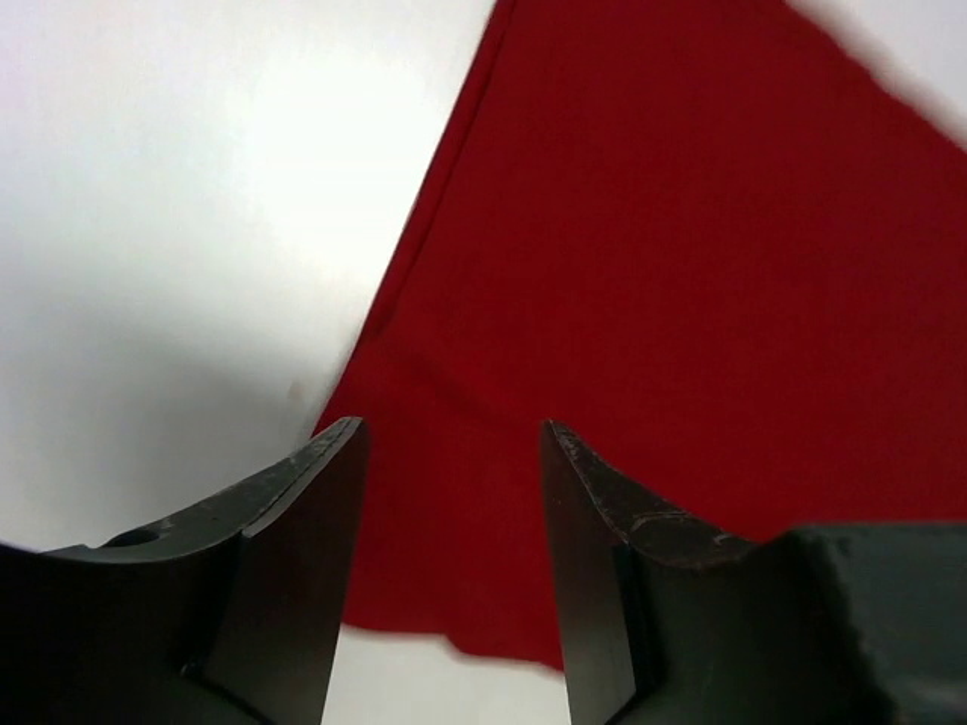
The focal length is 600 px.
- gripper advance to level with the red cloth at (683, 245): 6.0 inches
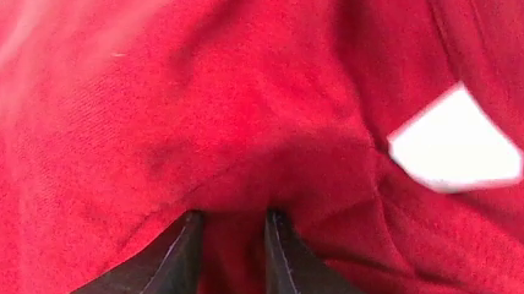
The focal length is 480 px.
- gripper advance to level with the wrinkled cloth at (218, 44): 1.2 inches
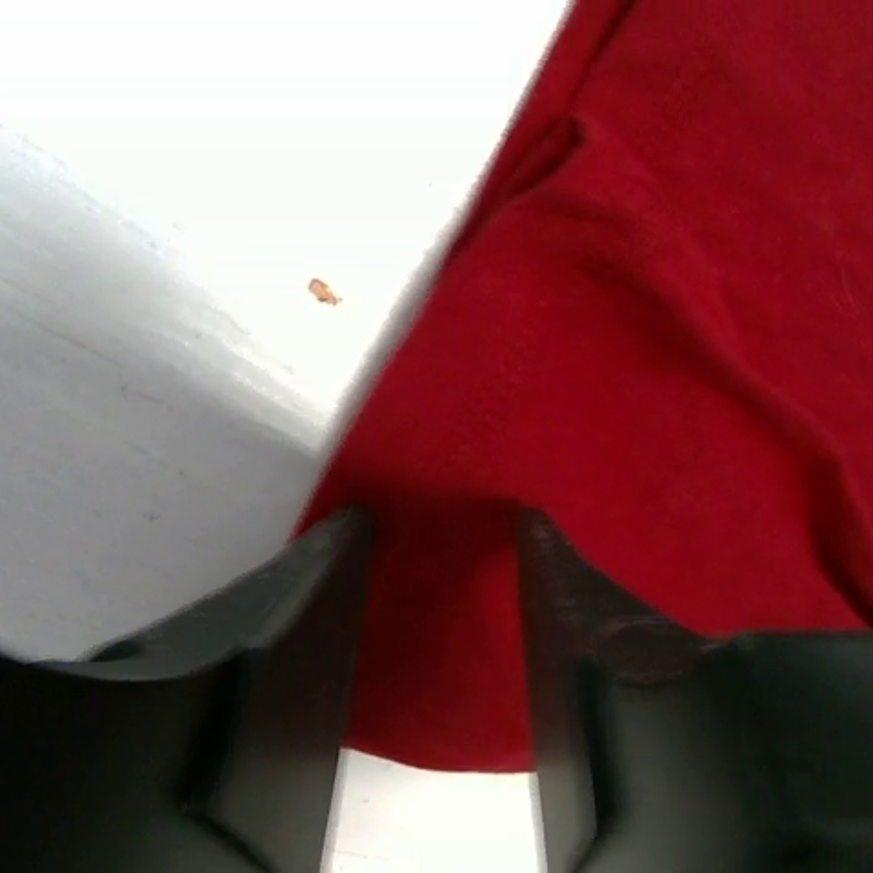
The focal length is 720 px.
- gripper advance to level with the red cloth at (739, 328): 1.9 inches
